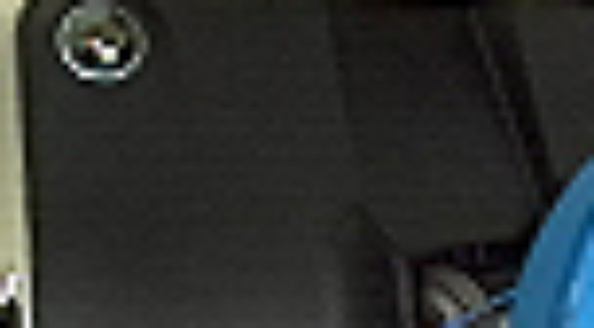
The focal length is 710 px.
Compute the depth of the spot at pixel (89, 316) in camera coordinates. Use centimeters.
The spot at pixel (89, 316) has a depth from the camera of 45.5cm.
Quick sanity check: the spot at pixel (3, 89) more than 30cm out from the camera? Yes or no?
Yes.
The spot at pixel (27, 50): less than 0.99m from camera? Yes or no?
Yes.
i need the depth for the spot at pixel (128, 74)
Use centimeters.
The camera sees the spot at pixel (128, 74) at a depth of 49.1cm.
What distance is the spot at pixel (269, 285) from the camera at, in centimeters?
From the viewpoint of this photo, the spot at pixel (269, 285) is 48.3cm away.
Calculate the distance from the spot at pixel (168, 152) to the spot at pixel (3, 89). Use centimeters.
Measured point to point, the spot at pixel (168, 152) and the spot at pixel (3, 89) are 10.9cm apart.
